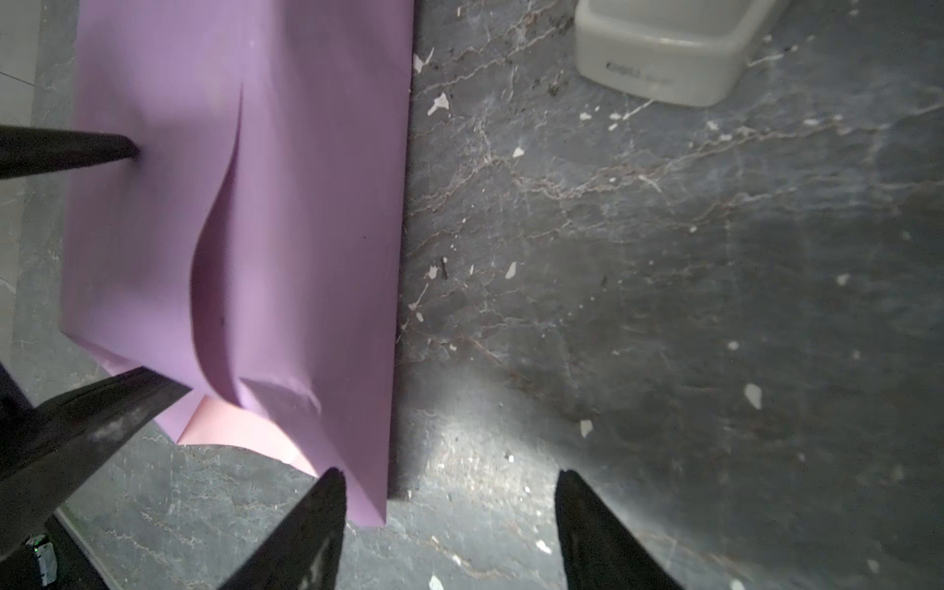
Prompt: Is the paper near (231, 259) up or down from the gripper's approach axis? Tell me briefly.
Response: Move up.

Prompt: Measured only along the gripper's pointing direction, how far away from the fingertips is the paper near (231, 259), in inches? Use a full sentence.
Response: In the pointing direction, the distance still to close between the jaws and the paper near (231, 259) is 1.0 in.

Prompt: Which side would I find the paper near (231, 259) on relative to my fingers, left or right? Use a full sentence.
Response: To center on the paper near (231, 259), the arm must translate left.

